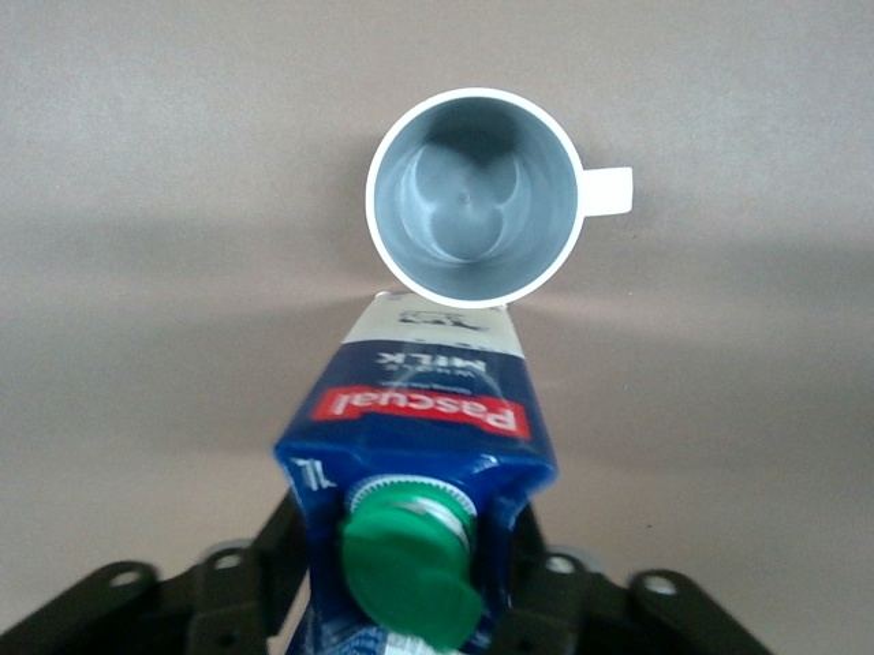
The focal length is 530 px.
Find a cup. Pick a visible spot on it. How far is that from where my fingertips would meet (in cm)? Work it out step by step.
Where the fingertips would meet: at (408, 533), depth ~ 16.4 cm
Cup: at (481, 191), depth ~ 28.9 cm
Forward = object depth - fingertip depth = 28.9 - 16.4 = 12.5 cm
Right of the fingertips ~ 3.2 cm
Down from the fingertips ~ -14.0 cm
Straight-line distance = sqrt(forward**2 + right**2 + down**2) = sqrt(12.5**2 + 3.2**2 + (-14.0)**2) = 19.0 cm
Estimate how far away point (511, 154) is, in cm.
27.8
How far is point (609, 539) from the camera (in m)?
0.348
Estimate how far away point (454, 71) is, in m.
0.274
